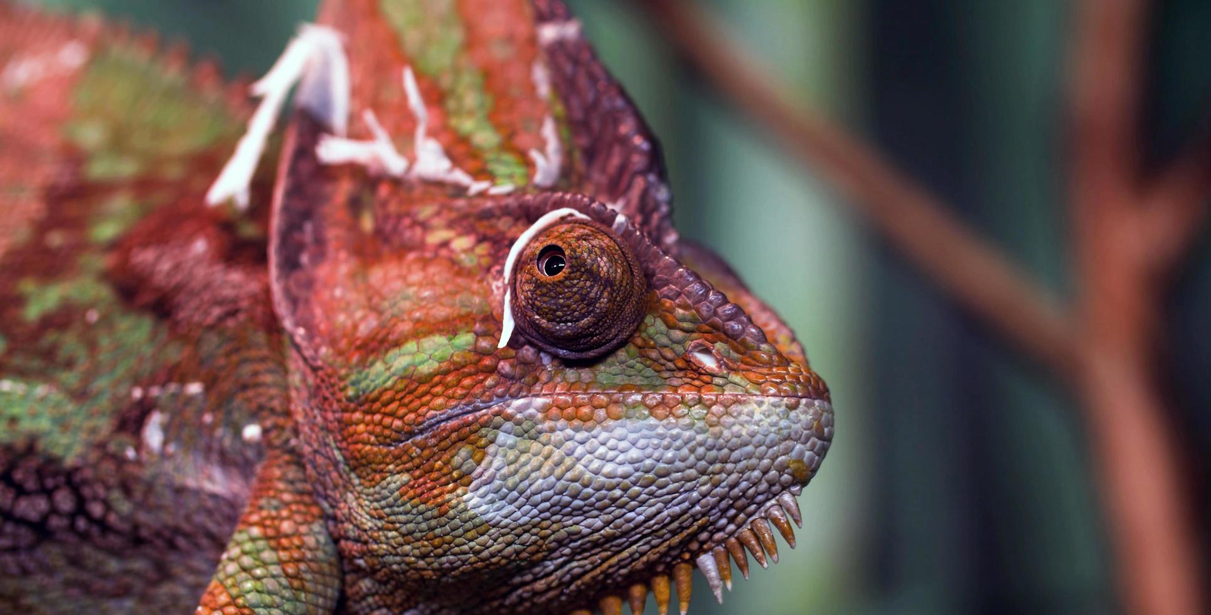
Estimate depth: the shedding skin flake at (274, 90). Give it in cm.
11.5
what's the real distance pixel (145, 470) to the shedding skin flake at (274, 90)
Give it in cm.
3.2
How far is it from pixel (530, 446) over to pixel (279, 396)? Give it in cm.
2.3
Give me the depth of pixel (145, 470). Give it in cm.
11.0
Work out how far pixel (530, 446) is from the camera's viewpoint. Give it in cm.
9.8
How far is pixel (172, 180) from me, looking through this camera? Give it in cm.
12.7
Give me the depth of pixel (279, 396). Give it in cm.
10.9
